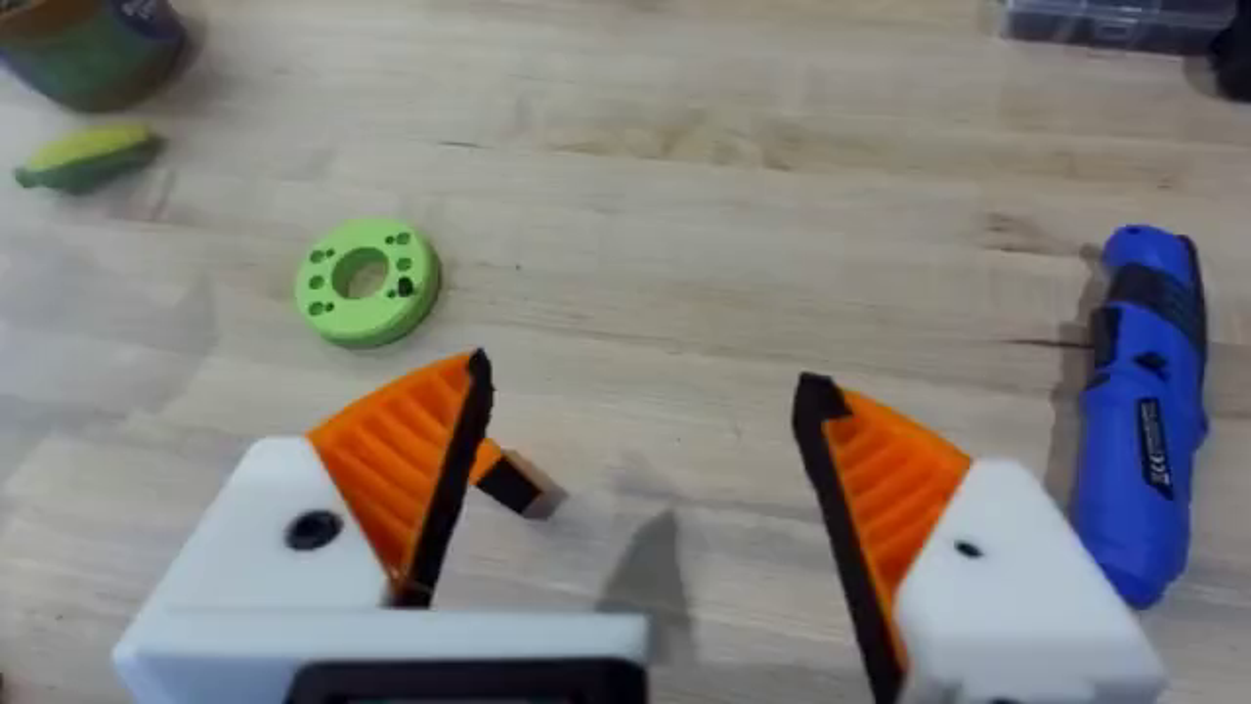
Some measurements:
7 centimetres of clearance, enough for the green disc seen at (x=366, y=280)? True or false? false
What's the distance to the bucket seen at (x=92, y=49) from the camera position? approximately 51.1 centimetres
